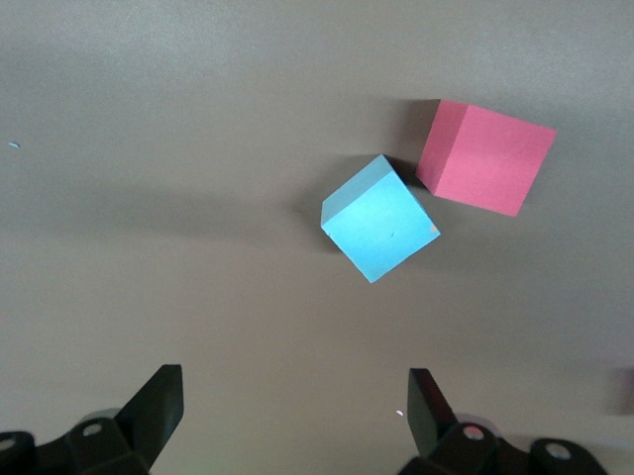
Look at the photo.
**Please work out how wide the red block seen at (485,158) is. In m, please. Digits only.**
0.081

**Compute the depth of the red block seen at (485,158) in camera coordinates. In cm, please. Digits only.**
24.3

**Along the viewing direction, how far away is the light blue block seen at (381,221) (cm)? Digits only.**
26.3

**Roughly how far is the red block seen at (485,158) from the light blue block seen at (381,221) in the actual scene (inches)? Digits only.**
3.0

